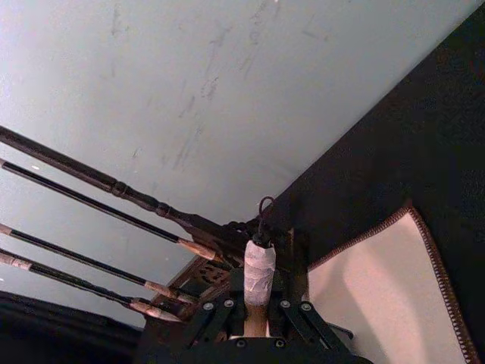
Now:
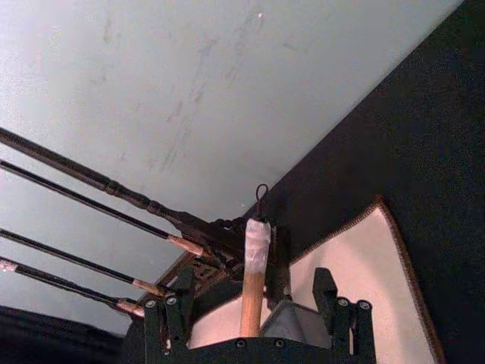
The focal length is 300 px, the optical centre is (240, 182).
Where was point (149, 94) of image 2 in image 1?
[160, 88]
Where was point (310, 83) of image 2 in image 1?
[331, 73]
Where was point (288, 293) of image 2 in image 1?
[307, 299]
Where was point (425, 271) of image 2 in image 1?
[467, 291]
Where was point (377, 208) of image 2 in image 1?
[408, 214]
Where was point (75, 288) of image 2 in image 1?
[88, 287]
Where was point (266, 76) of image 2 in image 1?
[283, 67]
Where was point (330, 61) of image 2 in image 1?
[354, 49]
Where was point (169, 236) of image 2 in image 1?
[179, 239]
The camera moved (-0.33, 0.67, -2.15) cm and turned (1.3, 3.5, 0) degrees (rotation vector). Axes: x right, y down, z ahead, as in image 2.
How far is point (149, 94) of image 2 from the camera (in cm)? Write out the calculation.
Same point in image 1: (160, 88)
Lens distortion: small
With the camera's turn undone = (160, 88) rotated by (-1.3, -3.5, 0) degrees = (141, 94)
Shift in x = 141 - 149 = -8 px, too small to triangulate
Depth by eye ~ 38.2 cm
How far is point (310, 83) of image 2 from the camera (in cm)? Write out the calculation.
Same point in image 1: (331, 73)
Lens distortion: small
With the camera's turn undone = (331, 73) rotated by (-1.3, -3.5, 0) degrees = (311, 82)
Shift in x = 311 - 310 = 1 px, too small to triangulate
Depth by eye ~ 35.6 cm
